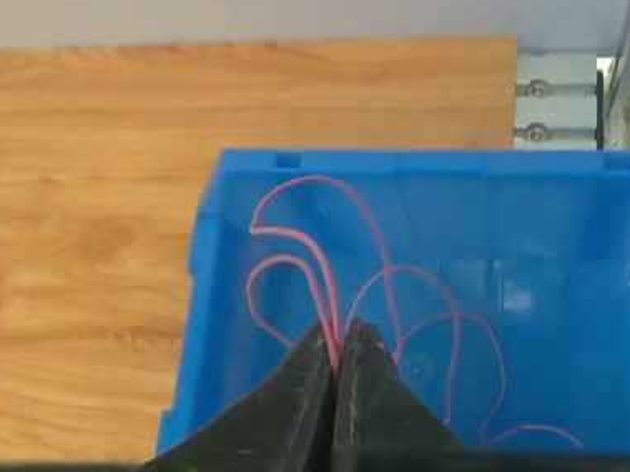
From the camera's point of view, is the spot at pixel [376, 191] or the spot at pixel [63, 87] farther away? the spot at pixel [63, 87]
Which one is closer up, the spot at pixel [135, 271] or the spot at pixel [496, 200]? the spot at pixel [496, 200]
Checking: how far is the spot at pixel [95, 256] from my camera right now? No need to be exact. 45 cm
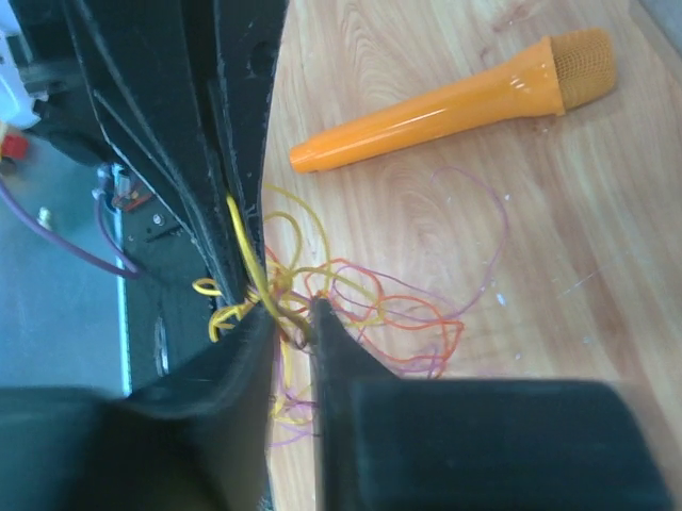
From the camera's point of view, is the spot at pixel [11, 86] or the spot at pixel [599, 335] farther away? the spot at pixel [11, 86]
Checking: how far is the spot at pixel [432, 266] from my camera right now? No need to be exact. 34 cm
